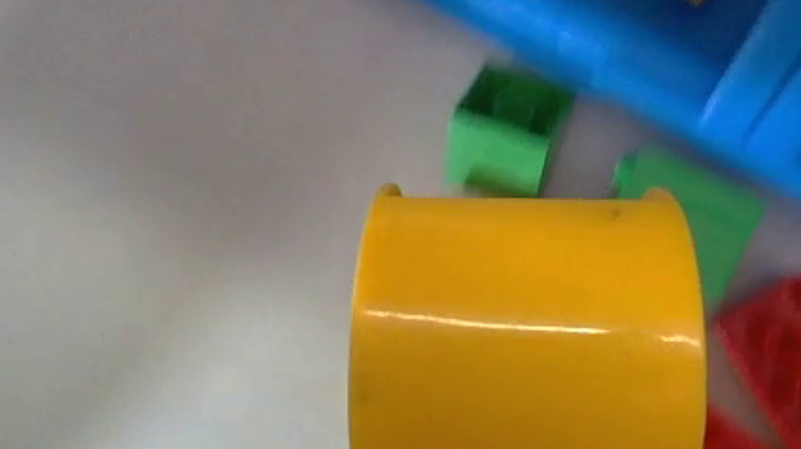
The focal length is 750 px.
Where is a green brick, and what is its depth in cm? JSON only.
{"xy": [507, 119], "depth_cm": 22.7}
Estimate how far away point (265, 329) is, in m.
0.262
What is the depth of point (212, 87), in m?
0.266
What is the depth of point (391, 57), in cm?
25.7
